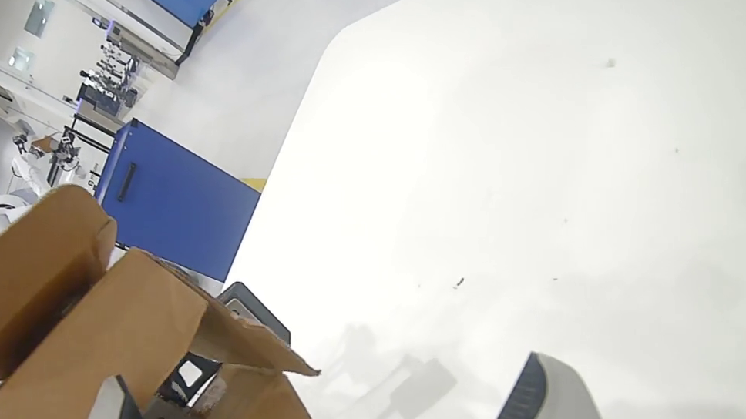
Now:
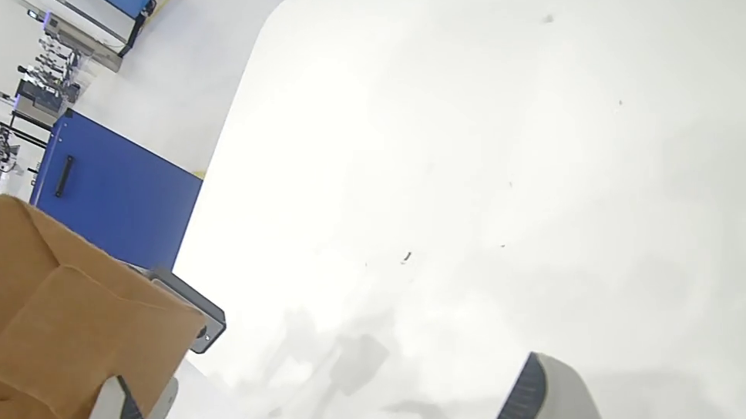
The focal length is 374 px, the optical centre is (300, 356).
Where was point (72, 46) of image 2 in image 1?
[131, 53]
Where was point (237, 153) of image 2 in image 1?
[298, 169]
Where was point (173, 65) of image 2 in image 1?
[227, 73]
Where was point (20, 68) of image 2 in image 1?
[82, 73]
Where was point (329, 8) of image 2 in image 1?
[396, 34]
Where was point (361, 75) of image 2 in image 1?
[428, 102]
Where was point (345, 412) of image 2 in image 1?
out of view
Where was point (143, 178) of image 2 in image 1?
[198, 184]
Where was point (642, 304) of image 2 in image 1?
[701, 342]
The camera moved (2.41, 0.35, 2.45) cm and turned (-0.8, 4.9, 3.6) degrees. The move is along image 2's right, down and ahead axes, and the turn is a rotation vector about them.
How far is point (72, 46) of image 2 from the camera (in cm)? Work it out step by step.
Same point in image 1: (131, 53)
Lens distortion: too large to triangulate
Depth ≈ 445.0 cm
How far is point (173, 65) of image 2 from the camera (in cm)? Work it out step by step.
Same point in image 1: (227, 73)
Lens distortion: too large to triangulate
Depth ≈ 342.8 cm
